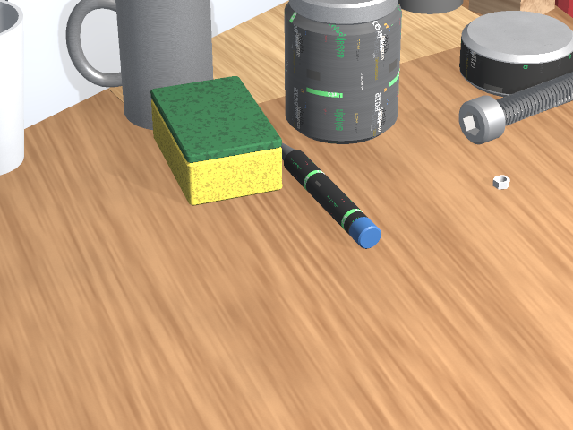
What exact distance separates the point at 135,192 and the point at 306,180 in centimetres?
11.2

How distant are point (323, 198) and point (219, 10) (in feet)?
0.915

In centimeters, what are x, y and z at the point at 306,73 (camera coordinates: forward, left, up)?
(94.2, -1.4, 9.5)

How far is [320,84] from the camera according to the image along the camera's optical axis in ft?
3.082

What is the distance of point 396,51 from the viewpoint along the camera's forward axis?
3.108ft

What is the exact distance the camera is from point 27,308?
80.8 cm

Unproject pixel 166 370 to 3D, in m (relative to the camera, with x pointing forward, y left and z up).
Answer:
(0.760, 0.065, -0.084)

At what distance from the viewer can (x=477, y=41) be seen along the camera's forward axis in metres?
1.023

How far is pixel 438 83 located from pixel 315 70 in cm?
14.3

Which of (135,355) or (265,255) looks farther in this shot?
(265,255)

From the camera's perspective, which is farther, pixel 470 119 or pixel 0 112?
pixel 470 119

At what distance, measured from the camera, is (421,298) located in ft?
2.670

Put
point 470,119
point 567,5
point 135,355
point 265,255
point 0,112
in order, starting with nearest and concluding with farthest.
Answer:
point 135,355, point 265,255, point 0,112, point 470,119, point 567,5

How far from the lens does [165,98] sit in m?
0.944

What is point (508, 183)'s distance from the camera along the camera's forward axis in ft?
3.003

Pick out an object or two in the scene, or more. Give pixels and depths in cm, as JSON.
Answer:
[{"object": "mug", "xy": [149, 48], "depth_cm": 95.1}, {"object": "nut", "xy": [500, 182], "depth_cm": 91.3}]

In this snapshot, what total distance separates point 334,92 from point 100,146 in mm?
166

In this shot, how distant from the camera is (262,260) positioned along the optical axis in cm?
84.8
